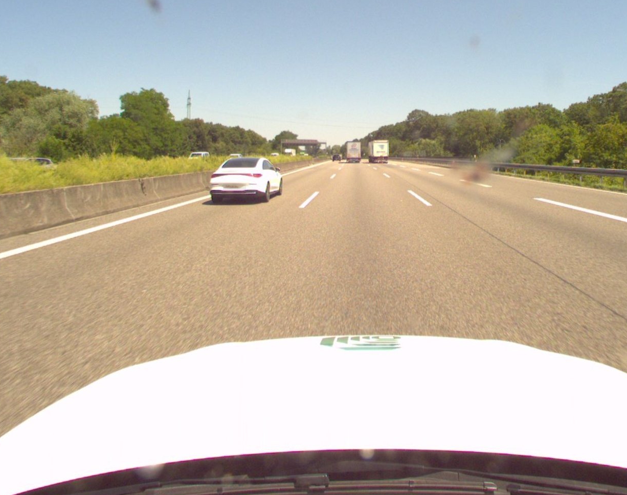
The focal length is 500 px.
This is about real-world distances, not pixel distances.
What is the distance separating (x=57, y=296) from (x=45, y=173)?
793 cm

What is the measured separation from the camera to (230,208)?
14.7 m

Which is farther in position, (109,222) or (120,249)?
(109,222)

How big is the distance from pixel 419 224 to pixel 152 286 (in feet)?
20.2

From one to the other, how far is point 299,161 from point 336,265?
183 feet

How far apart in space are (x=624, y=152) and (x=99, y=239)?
88.1 feet

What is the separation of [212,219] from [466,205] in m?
7.03

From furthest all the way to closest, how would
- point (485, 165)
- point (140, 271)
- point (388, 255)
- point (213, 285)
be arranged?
point (485, 165), point (388, 255), point (140, 271), point (213, 285)

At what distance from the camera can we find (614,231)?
891 centimetres

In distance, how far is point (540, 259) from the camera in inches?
272

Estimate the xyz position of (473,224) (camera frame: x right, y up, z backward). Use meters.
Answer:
(3.41, 0.49, -10.34)

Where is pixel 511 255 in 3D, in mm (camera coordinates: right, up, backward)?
(2920, -114, -7239)

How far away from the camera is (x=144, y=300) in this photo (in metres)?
5.62

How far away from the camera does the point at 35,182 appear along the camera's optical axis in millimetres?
11818

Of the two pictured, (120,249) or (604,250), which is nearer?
(604,250)

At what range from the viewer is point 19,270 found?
7354 mm

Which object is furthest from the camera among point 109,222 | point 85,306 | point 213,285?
point 109,222

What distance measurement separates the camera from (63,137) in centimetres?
5712

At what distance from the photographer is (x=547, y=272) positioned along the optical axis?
241 inches

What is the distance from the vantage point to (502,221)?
10.7m

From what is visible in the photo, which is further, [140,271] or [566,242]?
[566,242]

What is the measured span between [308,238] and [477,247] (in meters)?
2.97

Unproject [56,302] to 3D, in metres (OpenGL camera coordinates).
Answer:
(-2.70, -0.52, -5.73)
